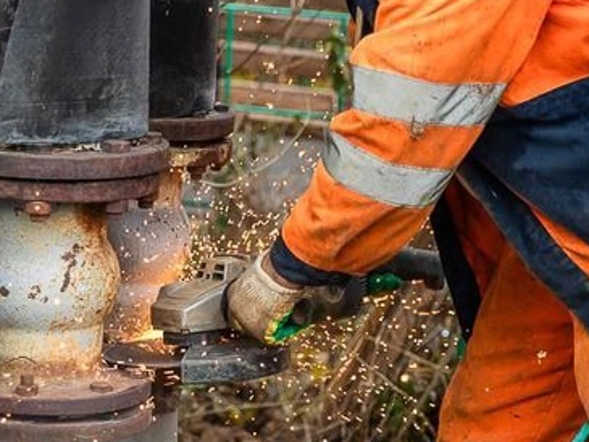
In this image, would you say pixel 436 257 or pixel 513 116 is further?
pixel 436 257

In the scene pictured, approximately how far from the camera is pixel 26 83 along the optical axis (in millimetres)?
3280

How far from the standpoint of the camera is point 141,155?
3355mm

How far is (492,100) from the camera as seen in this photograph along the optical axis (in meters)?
3.34

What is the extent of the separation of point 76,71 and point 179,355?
631 mm

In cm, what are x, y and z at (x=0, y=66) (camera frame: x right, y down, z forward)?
(-54, -29, 328)

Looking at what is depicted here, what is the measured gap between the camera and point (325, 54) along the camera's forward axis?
6.44 metres

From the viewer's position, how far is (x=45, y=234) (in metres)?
3.34

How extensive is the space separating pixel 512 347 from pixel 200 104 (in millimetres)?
883

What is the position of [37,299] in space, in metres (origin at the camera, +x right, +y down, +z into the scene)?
(-0.49, 0.15, 3.35)

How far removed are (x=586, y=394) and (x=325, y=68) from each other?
315 centimetres

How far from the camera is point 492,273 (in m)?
4.10

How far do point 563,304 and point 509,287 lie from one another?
0.29 metres

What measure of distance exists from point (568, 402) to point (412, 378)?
1682mm

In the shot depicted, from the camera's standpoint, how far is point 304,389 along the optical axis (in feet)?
19.1

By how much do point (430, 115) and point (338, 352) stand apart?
2.53 metres

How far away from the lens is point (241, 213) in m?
6.02

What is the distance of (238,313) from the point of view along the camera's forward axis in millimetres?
3570

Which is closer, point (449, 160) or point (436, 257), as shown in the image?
point (449, 160)

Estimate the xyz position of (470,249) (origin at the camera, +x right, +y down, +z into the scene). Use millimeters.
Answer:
(399, 64, 4099)

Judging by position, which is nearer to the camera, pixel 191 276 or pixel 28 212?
pixel 28 212
